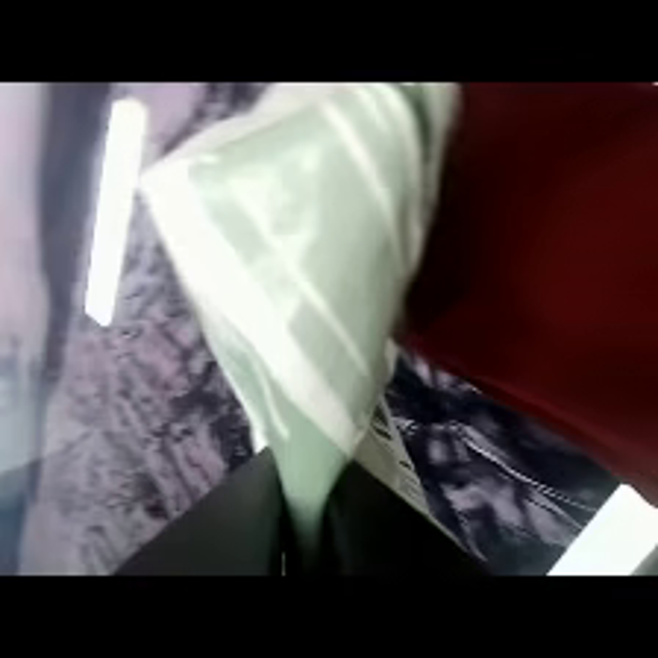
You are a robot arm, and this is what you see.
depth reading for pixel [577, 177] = 16.3 inches
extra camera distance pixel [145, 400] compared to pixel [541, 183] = 12.5 inches
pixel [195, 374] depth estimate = 26.9 inches
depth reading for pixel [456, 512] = 20.8 inches
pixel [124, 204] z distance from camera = 27.2 inches
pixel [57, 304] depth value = 31.7 inches
